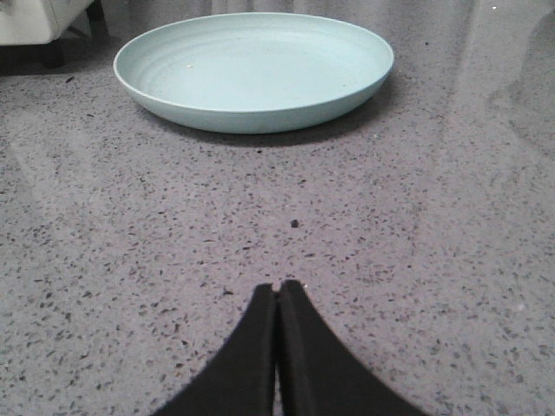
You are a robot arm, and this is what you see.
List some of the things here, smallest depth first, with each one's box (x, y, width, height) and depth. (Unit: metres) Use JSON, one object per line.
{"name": "white appliance", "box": [0, 0, 94, 45], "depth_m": 0.314}
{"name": "light teal plate", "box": [114, 13, 280, 120], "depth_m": 0.337}

